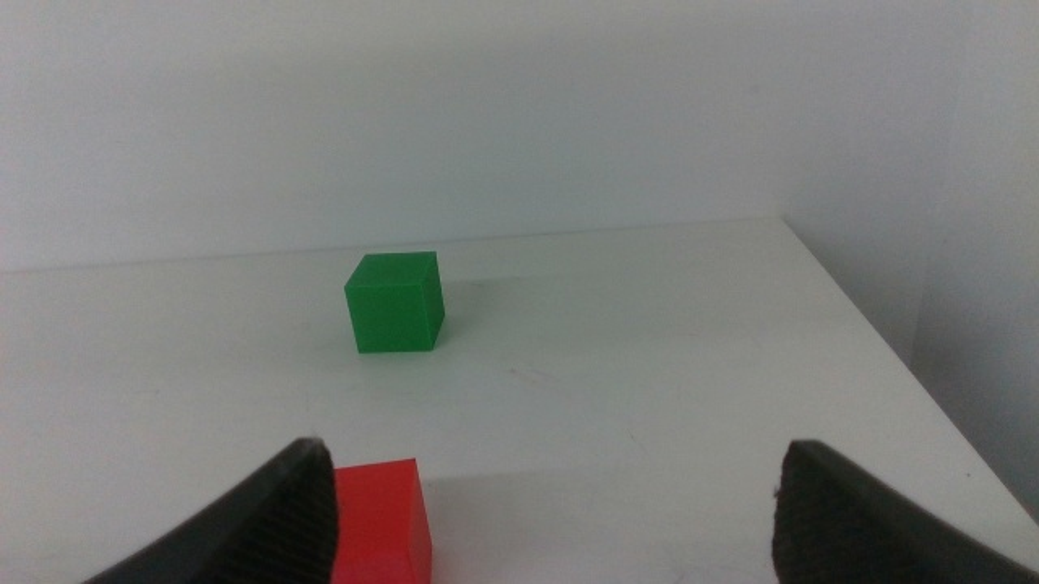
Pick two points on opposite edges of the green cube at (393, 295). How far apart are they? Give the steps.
Actual size ≈ 7.0 cm
Edges: (392, 253), (396, 353)
Size in pixels = √((396 - 392)² + (353 - 253)²) = 100 px
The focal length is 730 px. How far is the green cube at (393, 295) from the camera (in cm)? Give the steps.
Distance = focal length · actual size / size in pixels = 730 · 7.0 / 100 = 51.1 cm
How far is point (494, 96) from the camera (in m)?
0.597
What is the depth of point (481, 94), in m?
0.596
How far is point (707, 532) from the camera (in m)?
0.319
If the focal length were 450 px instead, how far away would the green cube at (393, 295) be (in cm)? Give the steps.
Distance = focal length · actual size / size in pixels = 450 · 7.0 / 100 = 31.5 cm
